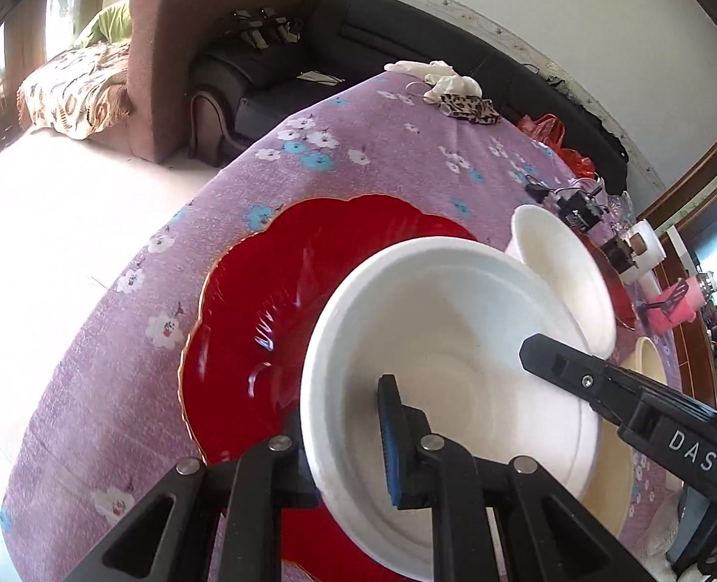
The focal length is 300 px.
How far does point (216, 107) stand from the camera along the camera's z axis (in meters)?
0.932

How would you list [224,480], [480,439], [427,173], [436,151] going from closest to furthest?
1. [224,480]
2. [480,439]
3. [427,173]
4. [436,151]

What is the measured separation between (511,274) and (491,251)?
0.015m

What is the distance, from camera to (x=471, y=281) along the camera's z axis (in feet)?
0.437

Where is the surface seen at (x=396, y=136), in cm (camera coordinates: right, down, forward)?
(4.1, -16.8, 29.6)

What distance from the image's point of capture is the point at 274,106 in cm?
89.5

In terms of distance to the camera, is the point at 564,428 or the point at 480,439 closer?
the point at 564,428

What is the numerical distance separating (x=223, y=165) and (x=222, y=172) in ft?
3.913

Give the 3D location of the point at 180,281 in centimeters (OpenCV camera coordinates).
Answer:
(-9.8, -0.6, 14.7)

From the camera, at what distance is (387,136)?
0.944 ft

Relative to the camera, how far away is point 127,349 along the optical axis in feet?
0.392

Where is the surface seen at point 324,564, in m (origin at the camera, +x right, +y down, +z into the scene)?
(-0.013, 0.101, 0.078)

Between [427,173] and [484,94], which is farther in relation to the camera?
[484,94]

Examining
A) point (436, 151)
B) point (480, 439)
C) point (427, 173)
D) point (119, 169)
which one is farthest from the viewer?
point (119, 169)

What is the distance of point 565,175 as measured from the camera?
49.7 cm

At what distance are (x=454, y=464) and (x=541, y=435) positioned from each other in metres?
0.082

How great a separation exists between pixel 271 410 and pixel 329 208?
104 millimetres

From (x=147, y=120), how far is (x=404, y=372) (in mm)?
1338

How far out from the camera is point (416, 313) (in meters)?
0.132

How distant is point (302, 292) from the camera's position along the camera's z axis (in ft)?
0.438

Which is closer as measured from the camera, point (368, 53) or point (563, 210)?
point (563, 210)

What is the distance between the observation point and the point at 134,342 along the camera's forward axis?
123mm

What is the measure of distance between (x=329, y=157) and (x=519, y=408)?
0.222 meters
